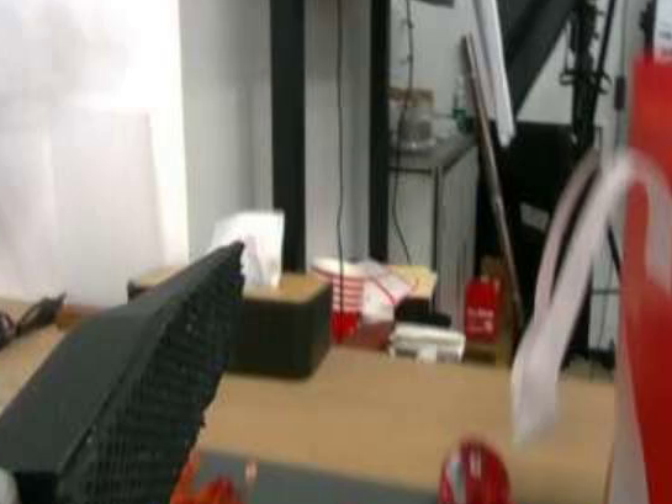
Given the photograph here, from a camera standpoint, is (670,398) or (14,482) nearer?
(14,482)

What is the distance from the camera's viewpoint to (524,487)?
529 millimetres

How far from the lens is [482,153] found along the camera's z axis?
100.47 inches

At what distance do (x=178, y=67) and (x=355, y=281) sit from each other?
1.734 feet

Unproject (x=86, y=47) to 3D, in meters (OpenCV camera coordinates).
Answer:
(-0.325, -0.205, 0.857)

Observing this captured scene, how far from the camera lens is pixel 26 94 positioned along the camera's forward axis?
35.88 inches

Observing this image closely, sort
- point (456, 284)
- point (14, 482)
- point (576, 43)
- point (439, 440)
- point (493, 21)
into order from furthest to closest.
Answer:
point (456, 284) → point (576, 43) → point (493, 21) → point (439, 440) → point (14, 482)

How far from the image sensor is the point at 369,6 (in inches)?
52.36

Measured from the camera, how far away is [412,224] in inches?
70.94

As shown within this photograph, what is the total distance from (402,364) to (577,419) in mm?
230

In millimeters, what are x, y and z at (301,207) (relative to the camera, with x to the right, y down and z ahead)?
(-49, -52, 961)

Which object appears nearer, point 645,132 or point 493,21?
point 645,132

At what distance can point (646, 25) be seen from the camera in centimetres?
211.5

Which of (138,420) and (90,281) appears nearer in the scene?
(138,420)

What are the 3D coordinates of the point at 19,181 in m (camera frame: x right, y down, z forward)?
(-0.447, -0.076, 0.943)

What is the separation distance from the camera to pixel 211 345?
0.115m

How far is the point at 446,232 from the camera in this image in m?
1.947

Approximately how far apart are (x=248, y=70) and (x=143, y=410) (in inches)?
35.74

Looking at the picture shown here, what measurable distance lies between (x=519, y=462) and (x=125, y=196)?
563mm

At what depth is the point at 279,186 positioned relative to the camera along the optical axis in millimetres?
938

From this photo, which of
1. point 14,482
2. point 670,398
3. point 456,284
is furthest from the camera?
point 456,284

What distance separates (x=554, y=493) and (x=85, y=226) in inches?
26.02

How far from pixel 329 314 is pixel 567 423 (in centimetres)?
31.5
